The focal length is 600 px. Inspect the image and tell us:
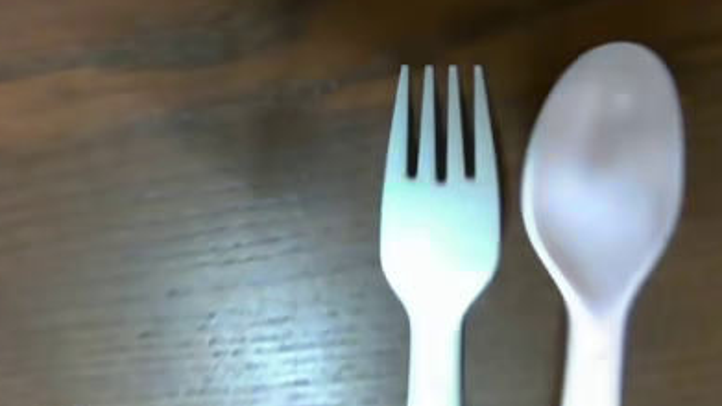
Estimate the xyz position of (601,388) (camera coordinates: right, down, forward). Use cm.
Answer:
(6.0, 4.6, 14.5)

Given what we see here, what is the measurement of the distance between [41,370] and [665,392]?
16.3 cm

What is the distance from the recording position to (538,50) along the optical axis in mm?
130

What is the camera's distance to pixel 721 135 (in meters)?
0.13

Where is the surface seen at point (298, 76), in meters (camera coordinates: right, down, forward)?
(-0.014, -0.028, 0.135)

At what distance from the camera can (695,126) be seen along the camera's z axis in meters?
0.13

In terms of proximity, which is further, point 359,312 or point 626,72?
point 359,312

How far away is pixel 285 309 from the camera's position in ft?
0.49

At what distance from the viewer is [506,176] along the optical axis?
0.14m

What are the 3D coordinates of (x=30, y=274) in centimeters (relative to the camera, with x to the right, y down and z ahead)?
(-8.4, 1.8, 15.2)

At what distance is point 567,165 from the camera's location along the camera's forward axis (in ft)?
0.43

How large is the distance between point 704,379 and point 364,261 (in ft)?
0.29

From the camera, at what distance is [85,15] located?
0.14 meters

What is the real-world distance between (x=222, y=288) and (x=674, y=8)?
0.391 feet

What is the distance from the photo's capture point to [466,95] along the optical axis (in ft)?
0.44

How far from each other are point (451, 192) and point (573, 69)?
3.7cm

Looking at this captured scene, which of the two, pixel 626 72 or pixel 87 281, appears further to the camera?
pixel 87 281

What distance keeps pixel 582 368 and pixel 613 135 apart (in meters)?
0.06

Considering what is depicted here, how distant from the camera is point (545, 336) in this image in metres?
0.14
